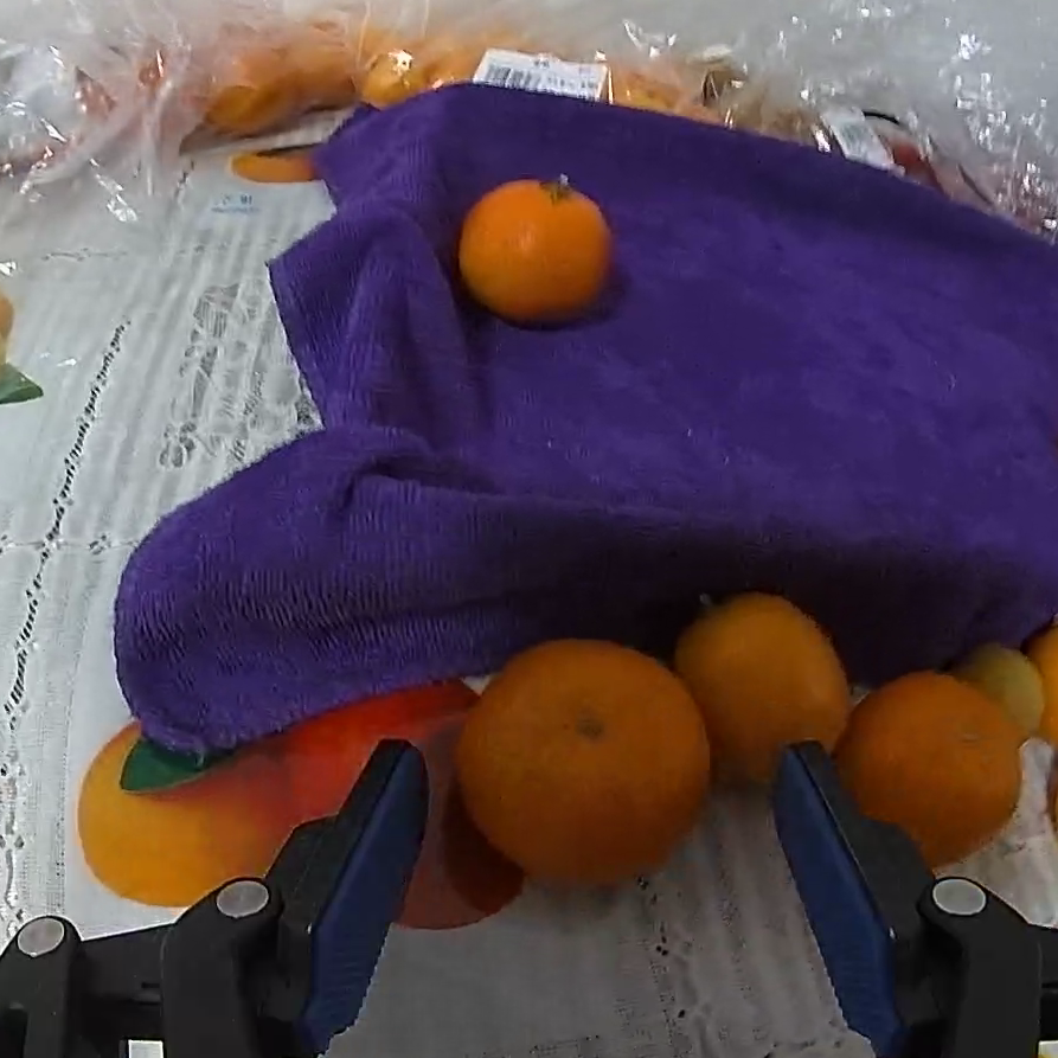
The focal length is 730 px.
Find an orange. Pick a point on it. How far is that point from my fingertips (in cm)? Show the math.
Where the fingertips would meet: pixel (600, 758), depth: about 13.1 cm
Orange: pixel (585, 743), depth: about 10.7 cm
Ahead = object depth - fingertip depth = 10.7 - 13.1 = -2.4 cm
Right of the fingertips: about -0.2 cm
Down from the fingertips: about -0.9 cm
Total distance = sqrt(ahead^2 + right^2 + down^2) = sqrt((-2.4)^2 + (-0.2)^2 + (-0.9)^2) = 2.6 cm
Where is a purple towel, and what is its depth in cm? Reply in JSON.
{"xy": [822, 385], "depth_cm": 21.2}
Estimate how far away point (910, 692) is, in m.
0.131
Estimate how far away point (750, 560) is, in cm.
12.9
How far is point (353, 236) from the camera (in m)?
0.152
